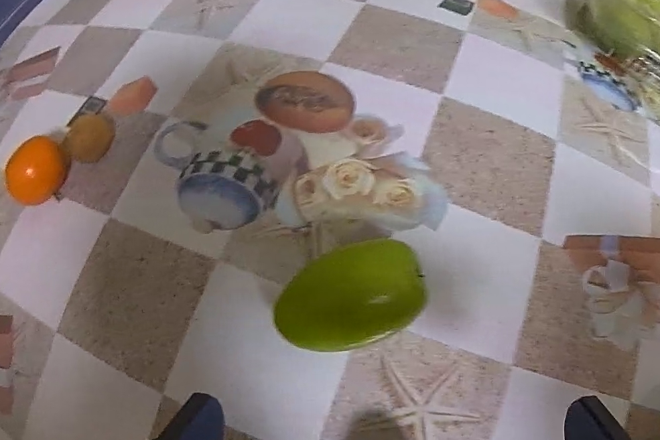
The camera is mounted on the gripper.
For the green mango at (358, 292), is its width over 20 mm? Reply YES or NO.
YES

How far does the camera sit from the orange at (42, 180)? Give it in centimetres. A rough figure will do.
15 cm, roughly.

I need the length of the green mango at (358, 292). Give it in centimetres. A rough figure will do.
Probably 5 cm.

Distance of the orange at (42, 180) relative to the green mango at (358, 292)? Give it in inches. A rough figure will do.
About 7 in.

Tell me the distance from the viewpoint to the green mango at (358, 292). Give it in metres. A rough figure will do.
That's 0.14 m.

